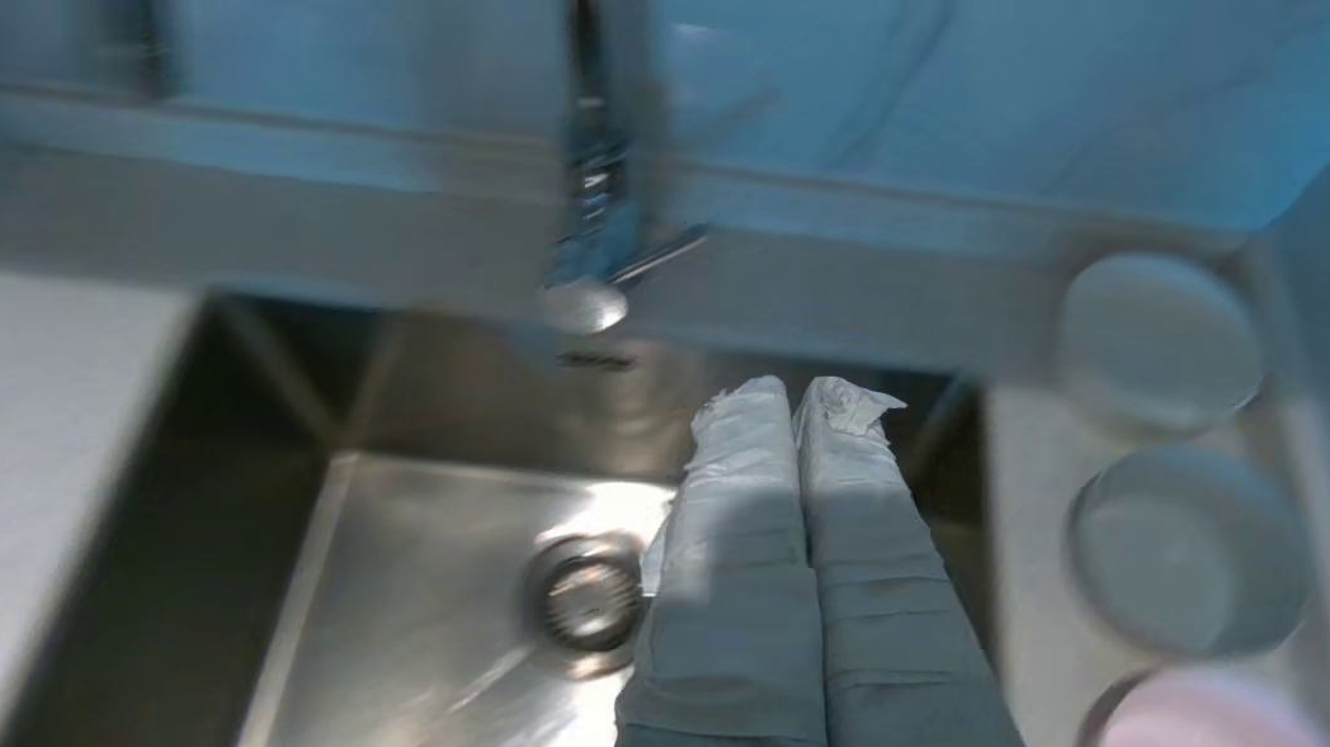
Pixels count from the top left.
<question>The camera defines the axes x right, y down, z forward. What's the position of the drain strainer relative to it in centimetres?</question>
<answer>(-10.7, 12.0, 69.4)</answer>
